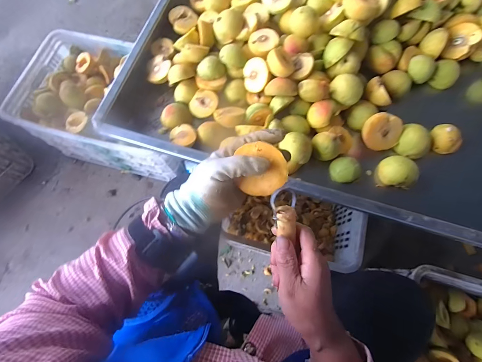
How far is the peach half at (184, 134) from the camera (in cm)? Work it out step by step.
Opposite edges: (169, 135), (197, 135)
True size ≈ 5.7 cm
Apparent size = 197 - 169 = 28 px
Focal length ≈ 250 px
Depth = focal length * true size / apparent size = 250 * 5.7 / 28 = 50.9 cm
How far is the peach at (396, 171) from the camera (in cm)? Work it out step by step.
Opposite edges: (374, 172), (419, 172)
True size ≈ 8.9 cm
Apparent size = 419 - 374 = 45 px
Depth = focal length * true size / apparent size = 250 * 8.9 / 45 = 49.4 cm
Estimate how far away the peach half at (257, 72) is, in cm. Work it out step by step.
Opposite edges: (256, 56), (256, 93)
True size ≈ 7.7 cm
Apparent size = 93 - 56 = 37 px
Depth = focal length * true size / apparent size = 250 * 7.7 / 37 = 52.0 cm
